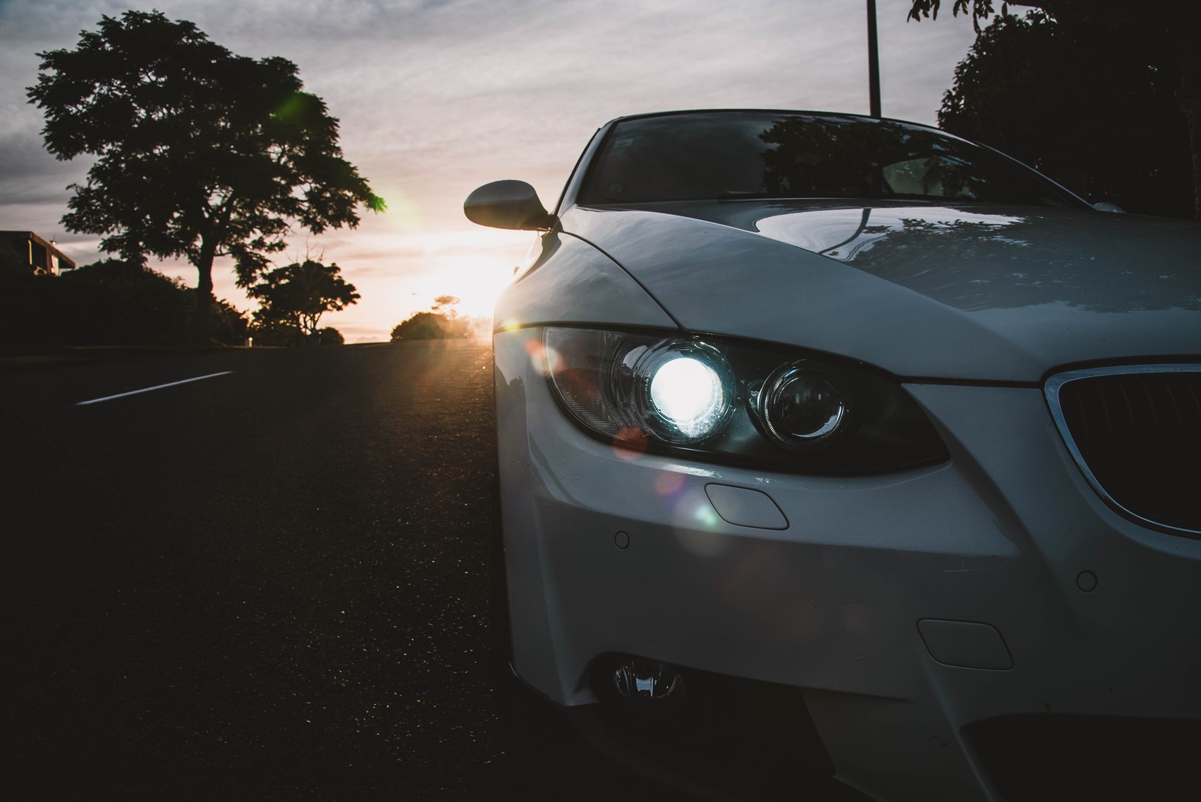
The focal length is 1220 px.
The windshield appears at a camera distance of 2.96 m.
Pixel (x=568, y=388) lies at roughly 1.87 m from the camera.
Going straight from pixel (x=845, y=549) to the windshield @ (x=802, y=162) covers 1.57 m.
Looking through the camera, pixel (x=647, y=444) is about 1.76 m away.
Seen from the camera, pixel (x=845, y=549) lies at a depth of 1.60 m.
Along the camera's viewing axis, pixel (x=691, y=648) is 1.66 m out.
